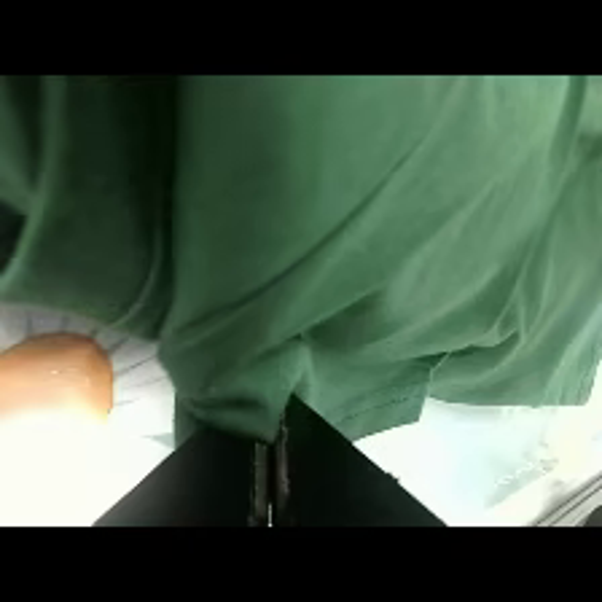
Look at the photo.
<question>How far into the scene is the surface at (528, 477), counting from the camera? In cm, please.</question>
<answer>44.0</answer>
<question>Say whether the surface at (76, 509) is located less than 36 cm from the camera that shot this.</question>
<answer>yep</answer>
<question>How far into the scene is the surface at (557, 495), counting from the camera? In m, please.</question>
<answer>0.516</answer>
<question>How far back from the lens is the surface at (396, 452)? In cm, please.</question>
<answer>29.1</answer>
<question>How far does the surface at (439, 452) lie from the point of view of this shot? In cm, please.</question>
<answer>32.2</answer>
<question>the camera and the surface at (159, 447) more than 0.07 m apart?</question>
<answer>yep</answer>
